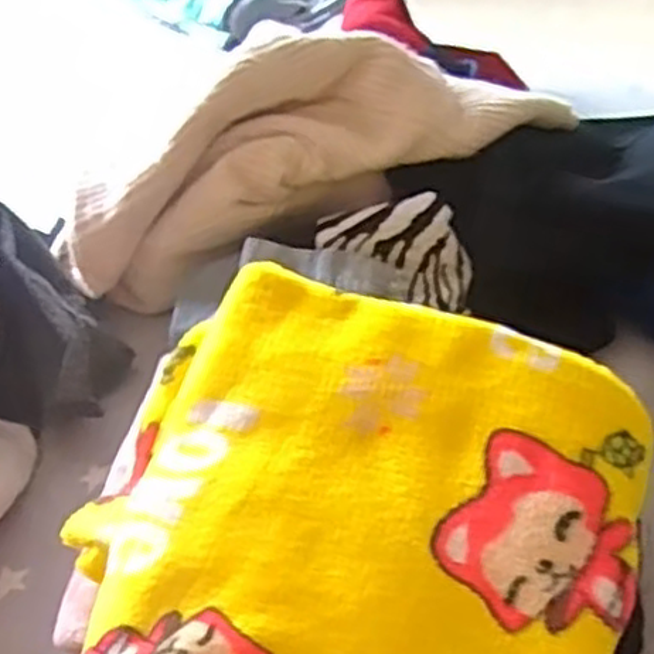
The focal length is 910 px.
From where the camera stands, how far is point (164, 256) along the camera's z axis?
0.84m

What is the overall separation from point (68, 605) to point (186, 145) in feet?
1.35

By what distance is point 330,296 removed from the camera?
584mm

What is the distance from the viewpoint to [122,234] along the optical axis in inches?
32.51

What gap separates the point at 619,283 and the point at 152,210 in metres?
0.41

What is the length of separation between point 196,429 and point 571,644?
241mm

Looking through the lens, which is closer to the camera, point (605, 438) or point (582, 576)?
point (582, 576)

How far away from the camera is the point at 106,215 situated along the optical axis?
818 millimetres

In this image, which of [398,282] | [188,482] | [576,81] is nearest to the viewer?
[188,482]

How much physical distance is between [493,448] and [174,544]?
0.18 m

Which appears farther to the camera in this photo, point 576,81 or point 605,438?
point 576,81

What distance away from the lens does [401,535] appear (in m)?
0.49

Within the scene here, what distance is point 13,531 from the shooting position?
71.6cm

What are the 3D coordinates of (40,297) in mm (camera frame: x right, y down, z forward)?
(-253, -26, 788)

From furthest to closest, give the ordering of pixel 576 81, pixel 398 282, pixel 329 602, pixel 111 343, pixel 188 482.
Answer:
pixel 576 81
pixel 111 343
pixel 398 282
pixel 188 482
pixel 329 602

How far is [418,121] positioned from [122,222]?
0.913 ft

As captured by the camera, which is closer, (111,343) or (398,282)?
(398,282)

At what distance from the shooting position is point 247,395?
0.55 m

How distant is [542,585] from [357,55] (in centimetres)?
48.2

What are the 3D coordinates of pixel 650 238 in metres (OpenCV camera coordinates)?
(0.264, -0.072, 0.770)

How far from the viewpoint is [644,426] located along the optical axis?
550 millimetres

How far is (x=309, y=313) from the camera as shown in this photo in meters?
0.58

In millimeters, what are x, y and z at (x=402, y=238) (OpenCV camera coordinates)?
(62, -72, 755)
